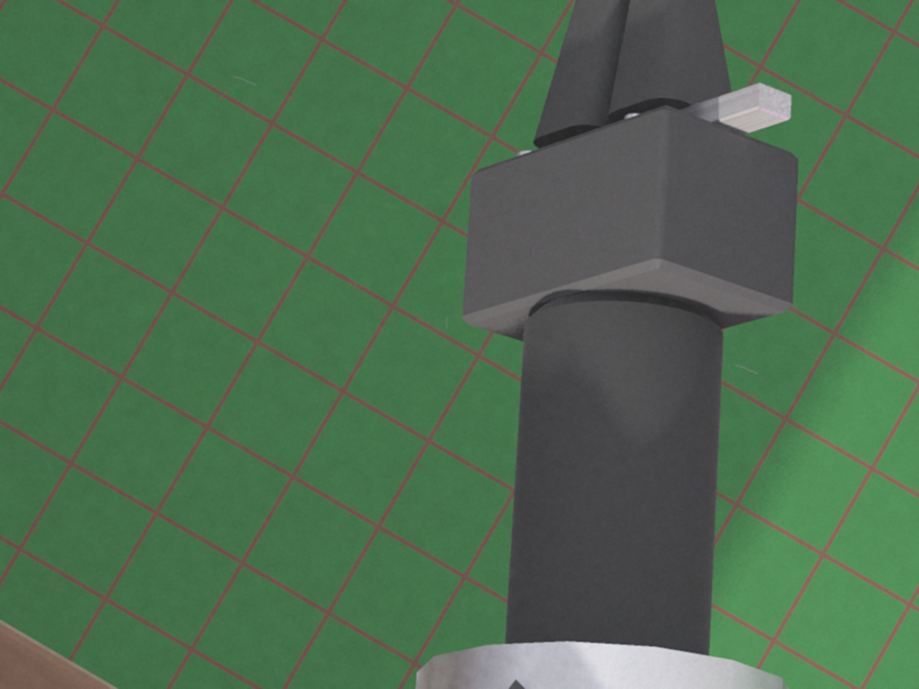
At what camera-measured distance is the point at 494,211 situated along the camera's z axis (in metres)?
0.79

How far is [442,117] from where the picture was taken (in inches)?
80.43

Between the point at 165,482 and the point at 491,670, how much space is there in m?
1.31

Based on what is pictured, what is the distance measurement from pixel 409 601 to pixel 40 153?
321 mm

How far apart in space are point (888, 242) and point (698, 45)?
1.27 meters

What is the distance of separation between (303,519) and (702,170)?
1280 millimetres

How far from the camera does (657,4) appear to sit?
30.72 inches

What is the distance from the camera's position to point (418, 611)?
201.5cm

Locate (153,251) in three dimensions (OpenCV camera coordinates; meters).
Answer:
(-0.169, -0.051, 2.035)

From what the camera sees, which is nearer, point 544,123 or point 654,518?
point 654,518

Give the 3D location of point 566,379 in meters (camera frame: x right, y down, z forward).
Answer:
(0.022, 0.007, 0.754)

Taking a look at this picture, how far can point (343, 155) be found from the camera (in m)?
2.04

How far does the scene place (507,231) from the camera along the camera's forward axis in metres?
0.78

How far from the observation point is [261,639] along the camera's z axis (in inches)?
79.26

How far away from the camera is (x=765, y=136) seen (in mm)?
2043

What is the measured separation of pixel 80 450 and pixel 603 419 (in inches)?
51.11

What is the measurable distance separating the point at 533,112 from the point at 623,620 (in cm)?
132.1

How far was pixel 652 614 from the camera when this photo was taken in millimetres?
738

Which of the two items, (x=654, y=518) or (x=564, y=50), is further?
(x=564, y=50)

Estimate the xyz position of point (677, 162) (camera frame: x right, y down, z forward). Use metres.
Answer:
(0.044, -0.037, 0.750)
